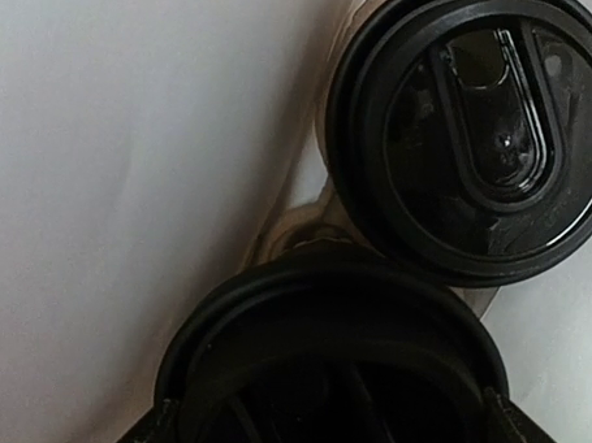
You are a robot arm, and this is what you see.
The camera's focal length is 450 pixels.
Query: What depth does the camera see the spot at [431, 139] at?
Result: About 12 cm
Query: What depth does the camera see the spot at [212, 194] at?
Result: About 15 cm
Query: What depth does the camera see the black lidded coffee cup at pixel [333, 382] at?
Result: About 8 cm
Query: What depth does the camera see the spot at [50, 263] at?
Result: About 12 cm
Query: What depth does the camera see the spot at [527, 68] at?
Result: About 11 cm
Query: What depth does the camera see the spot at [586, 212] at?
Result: About 12 cm
